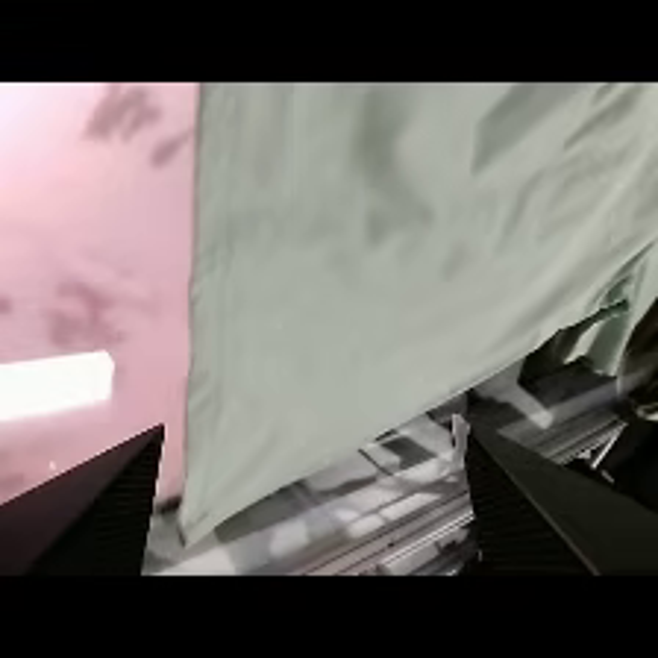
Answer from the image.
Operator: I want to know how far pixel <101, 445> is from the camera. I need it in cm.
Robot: approximately 32.7 cm
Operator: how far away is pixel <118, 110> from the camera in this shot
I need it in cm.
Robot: approximately 23.0 cm
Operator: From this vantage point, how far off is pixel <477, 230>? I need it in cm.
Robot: approximately 39.4 cm
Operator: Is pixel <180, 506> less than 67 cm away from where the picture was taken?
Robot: yes
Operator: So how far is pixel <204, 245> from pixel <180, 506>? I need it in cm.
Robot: approximately 16.3 cm
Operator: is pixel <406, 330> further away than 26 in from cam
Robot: no
